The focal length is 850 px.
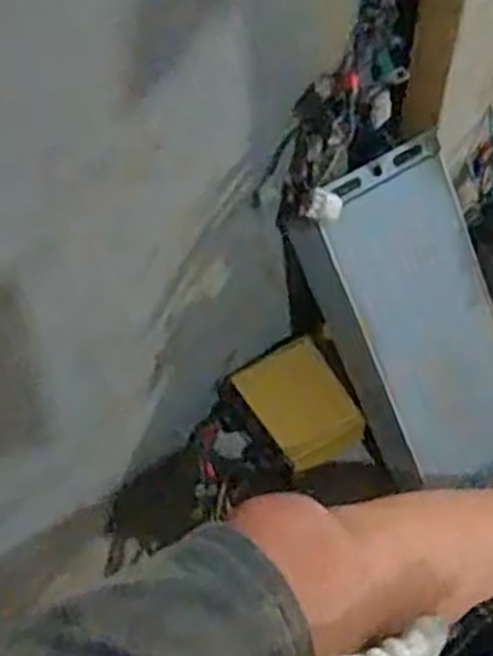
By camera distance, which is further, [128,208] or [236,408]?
[236,408]

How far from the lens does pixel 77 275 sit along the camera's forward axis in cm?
60.0

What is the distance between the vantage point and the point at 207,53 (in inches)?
22.52

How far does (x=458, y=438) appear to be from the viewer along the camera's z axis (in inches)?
32.00

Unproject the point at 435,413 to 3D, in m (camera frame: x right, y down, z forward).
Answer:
(0.181, 0.081, 0.801)

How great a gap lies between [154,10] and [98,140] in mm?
83

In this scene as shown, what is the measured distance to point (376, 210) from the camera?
0.737 metres

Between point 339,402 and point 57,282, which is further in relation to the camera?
point 339,402

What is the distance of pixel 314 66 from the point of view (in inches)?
27.27

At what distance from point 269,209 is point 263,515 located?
0.973 feet

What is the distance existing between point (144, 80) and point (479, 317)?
15.64 inches

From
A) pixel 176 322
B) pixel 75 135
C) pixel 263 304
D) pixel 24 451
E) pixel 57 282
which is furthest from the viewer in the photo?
pixel 263 304

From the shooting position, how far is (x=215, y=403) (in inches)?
34.48

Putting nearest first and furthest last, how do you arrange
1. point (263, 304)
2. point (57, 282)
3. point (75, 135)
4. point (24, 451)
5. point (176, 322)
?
point (75, 135)
point (57, 282)
point (24, 451)
point (176, 322)
point (263, 304)

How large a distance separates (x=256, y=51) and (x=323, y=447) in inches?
15.66

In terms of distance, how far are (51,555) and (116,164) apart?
39.1cm

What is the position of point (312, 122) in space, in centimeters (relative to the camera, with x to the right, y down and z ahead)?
(5.5, -16.6, 70.9)

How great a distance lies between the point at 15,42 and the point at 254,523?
1.027 feet

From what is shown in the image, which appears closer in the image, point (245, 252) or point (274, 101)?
point (274, 101)

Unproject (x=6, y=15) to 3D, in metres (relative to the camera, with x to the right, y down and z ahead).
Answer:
(-0.117, -0.152, 0.440)

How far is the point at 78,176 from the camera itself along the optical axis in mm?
547

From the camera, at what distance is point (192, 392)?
32.75 inches

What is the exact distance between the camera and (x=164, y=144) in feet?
1.951
